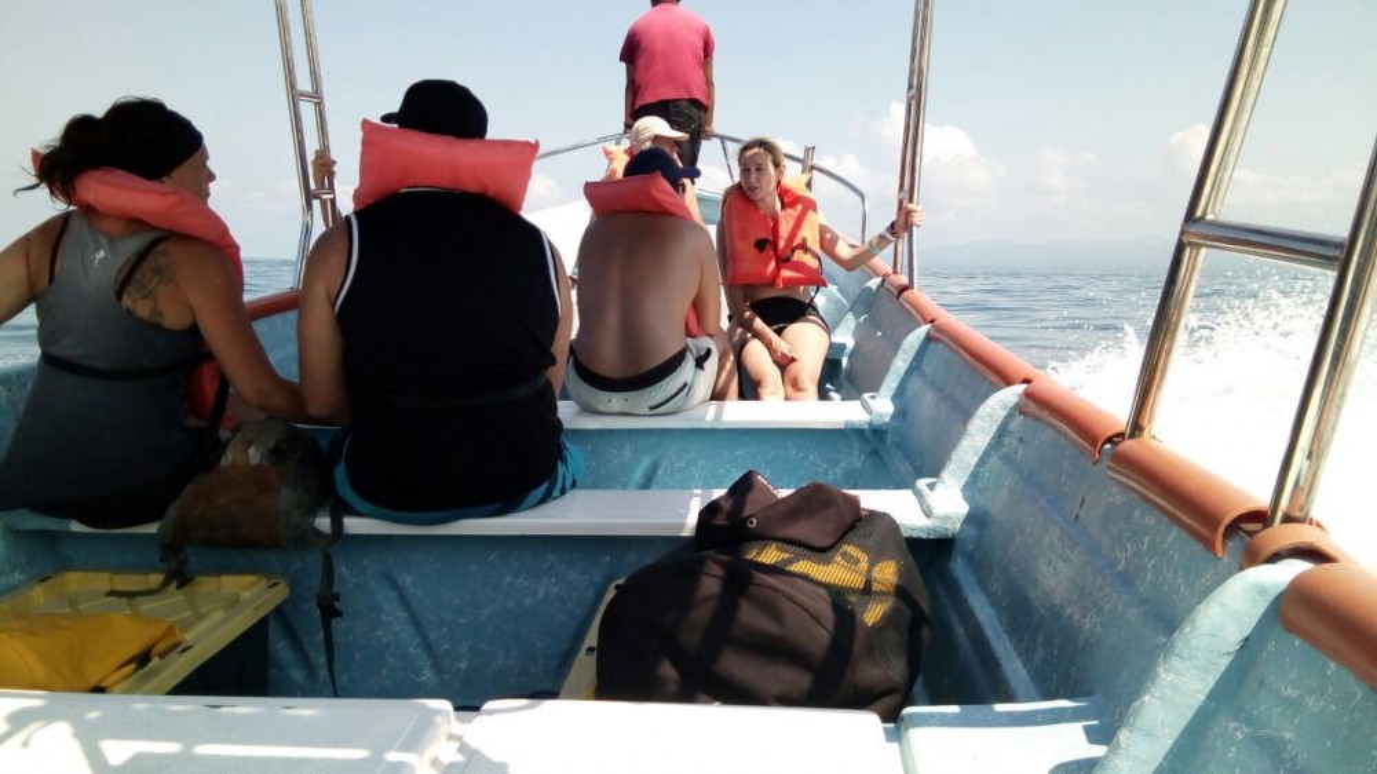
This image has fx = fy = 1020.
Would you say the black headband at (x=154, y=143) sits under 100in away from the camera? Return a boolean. True
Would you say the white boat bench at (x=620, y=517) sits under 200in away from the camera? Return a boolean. True
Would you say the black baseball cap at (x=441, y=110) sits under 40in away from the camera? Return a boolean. False
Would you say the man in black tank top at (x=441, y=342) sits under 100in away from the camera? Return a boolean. True
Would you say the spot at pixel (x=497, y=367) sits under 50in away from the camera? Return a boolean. False
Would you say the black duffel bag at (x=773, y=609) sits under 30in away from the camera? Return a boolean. False
